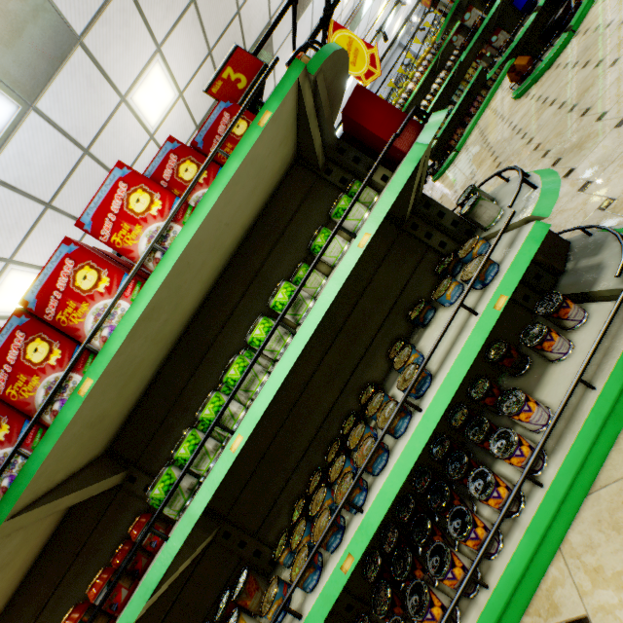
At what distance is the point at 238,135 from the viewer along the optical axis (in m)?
1.64

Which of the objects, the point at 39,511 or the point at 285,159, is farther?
the point at 285,159

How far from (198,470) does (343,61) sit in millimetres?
2056

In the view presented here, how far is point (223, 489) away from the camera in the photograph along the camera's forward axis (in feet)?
5.76

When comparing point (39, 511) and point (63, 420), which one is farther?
point (39, 511)

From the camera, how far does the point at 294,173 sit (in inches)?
72.8

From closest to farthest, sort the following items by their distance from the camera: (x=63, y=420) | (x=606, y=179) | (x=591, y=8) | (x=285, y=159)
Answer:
(x=63, y=420), (x=285, y=159), (x=606, y=179), (x=591, y=8)

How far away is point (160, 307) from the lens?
1283 mm

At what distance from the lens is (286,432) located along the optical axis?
1.79 meters

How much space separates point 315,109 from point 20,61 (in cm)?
353

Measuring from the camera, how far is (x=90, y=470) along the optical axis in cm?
154

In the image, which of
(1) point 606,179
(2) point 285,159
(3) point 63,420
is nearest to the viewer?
(3) point 63,420

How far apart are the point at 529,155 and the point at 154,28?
16.8ft

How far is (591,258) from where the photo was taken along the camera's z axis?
1.75 meters

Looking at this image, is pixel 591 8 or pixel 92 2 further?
pixel 591 8

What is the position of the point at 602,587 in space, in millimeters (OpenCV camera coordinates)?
(997, 947, 1069)

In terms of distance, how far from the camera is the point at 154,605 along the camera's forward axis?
5.61ft

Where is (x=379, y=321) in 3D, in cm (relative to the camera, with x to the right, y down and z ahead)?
(40, 6, 185)

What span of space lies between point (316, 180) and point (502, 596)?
6.98 feet

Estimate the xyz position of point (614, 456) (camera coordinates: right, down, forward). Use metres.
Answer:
(1.22, 0.58, 1.25)

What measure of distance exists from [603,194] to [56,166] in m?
5.71

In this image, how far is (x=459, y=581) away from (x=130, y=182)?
211cm

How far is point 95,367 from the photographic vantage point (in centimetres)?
115
